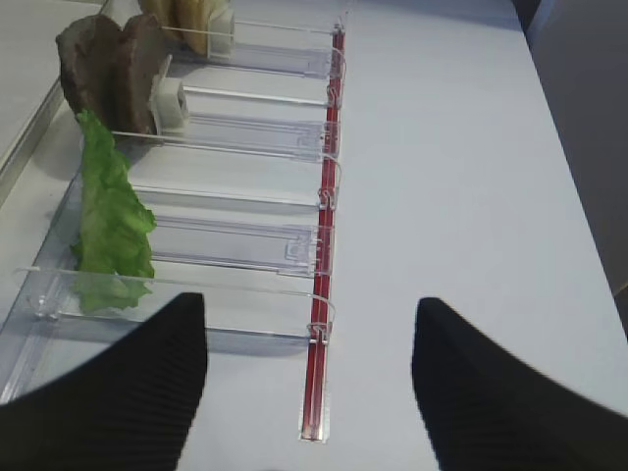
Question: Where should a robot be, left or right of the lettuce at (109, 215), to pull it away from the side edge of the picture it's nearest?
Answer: right

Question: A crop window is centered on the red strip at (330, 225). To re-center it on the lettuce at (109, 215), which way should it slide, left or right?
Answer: left

